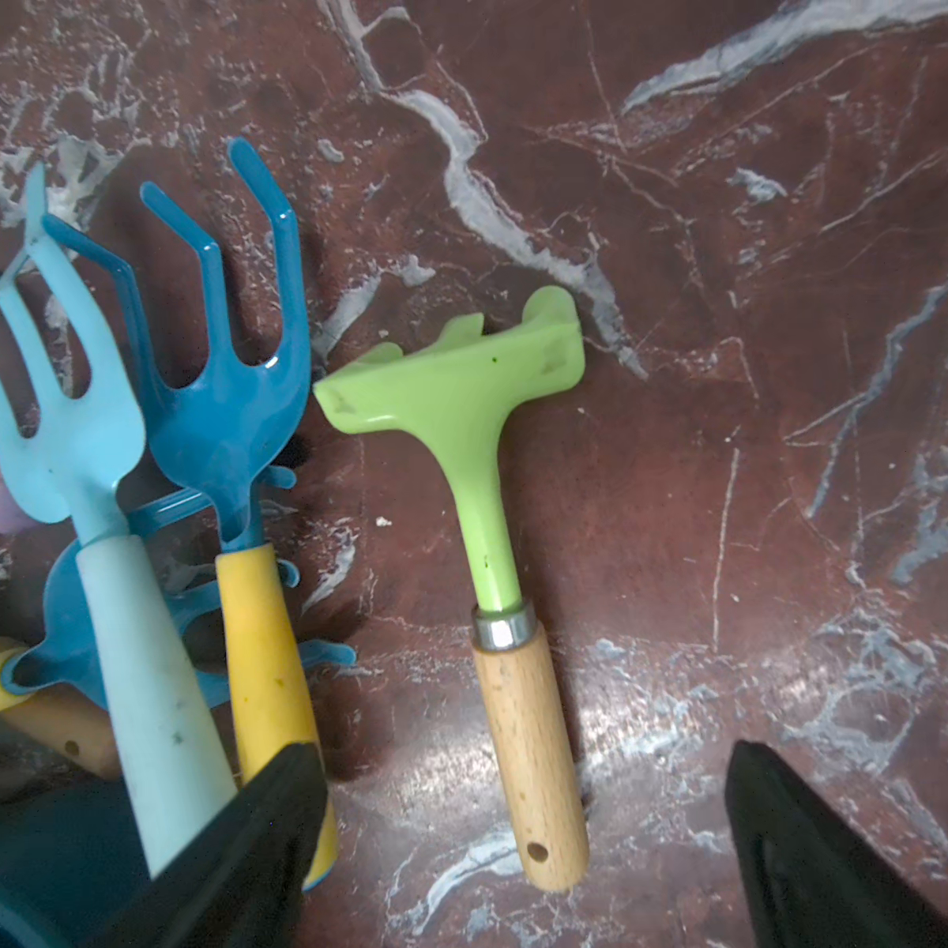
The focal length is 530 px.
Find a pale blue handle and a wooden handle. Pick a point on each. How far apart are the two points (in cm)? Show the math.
Pale blue handle: pixel (179, 781), depth ~ 15.5 cm
Wooden handle: pixel (516, 676), depth ~ 15.5 cm
Gap across the image ~ 10.2 cm
Depth gap = 15.5 - 15.5 = 0.0 cm
Distance = sqrt(gap across the image**2 + depth gap**2) = sqrt(10.2**2 + 0.0**2) = 10.2 cm
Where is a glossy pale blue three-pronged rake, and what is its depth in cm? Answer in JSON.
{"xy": [63, 465], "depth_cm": 17.7}
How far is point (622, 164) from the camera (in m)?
0.160
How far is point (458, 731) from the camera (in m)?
0.192
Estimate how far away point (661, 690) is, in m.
0.176
